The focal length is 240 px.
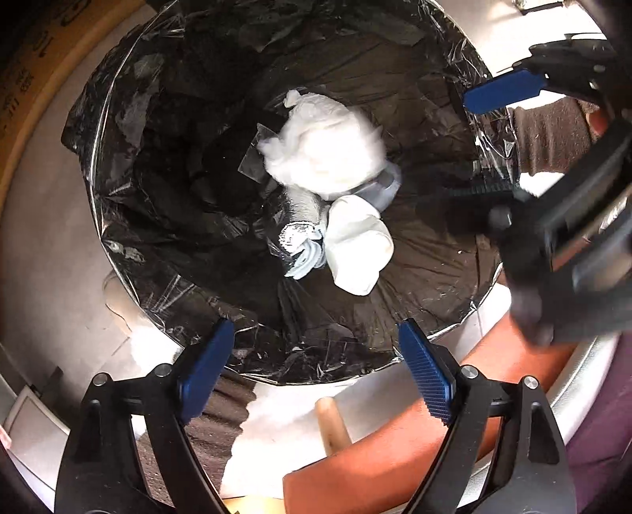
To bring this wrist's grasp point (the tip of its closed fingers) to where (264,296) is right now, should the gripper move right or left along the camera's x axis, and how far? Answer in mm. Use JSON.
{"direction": "left", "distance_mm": 32}

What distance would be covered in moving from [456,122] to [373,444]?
309 millimetres

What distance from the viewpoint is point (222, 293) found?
0.429 feet

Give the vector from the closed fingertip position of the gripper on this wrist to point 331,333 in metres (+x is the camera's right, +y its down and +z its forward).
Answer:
(0.010, 0.011, 0.011)

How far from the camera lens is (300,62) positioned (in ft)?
0.53

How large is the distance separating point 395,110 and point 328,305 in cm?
17.5

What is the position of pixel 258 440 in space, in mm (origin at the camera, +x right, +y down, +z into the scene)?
(-122, 394, 405)

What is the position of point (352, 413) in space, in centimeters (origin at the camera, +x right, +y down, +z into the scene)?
(7.4, 30.3, 39.9)

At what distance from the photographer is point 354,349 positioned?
132 mm

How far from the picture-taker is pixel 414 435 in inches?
6.91

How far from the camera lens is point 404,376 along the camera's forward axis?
1.329 ft

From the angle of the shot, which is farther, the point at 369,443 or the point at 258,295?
the point at 369,443

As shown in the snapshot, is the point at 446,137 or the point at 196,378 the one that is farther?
the point at 446,137

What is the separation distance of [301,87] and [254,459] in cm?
71.0

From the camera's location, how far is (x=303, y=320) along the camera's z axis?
0.15m

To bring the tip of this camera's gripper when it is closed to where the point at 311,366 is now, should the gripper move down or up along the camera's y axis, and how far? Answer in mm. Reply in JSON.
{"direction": "down", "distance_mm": 23}

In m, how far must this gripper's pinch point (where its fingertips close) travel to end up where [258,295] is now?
0.04

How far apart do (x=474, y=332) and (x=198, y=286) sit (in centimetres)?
53.8

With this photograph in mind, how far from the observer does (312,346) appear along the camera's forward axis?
13.2cm

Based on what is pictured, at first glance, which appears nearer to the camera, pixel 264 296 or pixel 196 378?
pixel 196 378

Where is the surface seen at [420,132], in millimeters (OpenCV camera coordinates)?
(90, -107, 174)

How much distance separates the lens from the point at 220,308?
123 mm

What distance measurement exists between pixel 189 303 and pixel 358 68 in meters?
0.22

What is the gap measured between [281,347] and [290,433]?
1.408 ft

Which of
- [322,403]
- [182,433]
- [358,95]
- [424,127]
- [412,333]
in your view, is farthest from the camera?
[322,403]

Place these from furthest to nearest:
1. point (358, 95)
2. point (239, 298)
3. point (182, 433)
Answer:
point (358, 95) > point (239, 298) > point (182, 433)

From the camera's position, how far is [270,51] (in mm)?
136
